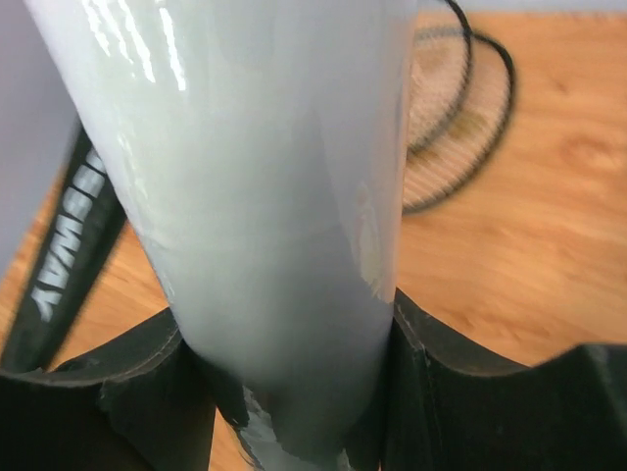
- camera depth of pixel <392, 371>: 10.6 centimeters
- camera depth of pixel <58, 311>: 58.4 centimeters
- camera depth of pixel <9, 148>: 67.6 centimeters
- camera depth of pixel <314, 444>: 10.7 centimeters
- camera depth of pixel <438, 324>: 9.8 centimeters
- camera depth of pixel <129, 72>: 5.6 centimeters
